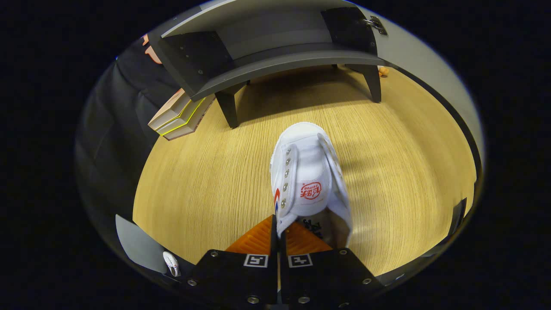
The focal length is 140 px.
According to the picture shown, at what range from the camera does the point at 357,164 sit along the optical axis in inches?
6.67

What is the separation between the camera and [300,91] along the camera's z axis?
305 mm

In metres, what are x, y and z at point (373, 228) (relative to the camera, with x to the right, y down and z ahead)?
(0.111, 0.090, 0.118)

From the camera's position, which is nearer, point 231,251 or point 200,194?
point 231,251

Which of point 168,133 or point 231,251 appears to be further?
point 168,133

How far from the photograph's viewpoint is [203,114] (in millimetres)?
389

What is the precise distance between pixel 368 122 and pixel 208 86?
281mm

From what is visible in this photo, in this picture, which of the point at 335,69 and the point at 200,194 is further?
the point at 335,69

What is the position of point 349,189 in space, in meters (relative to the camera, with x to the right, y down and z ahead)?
(0.088, 0.041, 0.156)

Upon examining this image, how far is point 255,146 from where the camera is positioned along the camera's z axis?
24.4cm

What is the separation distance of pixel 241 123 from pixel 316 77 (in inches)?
10.50

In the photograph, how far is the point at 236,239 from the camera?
0.527 ft

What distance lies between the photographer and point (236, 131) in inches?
11.32

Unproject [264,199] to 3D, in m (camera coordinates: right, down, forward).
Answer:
(-0.019, 0.060, 0.185)

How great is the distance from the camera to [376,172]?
15.4 cm

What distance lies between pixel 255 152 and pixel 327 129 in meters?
0.13

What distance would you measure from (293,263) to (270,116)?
0.28 m

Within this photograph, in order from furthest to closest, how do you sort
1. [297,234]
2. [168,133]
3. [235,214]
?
1. [168,133]
2. [235,214]
3. [297,234]

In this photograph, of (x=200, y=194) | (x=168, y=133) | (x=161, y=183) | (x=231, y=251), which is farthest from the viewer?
(x=168, y=133)

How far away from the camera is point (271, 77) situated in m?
0.42

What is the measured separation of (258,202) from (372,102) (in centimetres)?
30.1

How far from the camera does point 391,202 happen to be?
12.6 centimetres

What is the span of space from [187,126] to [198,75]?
0.20m
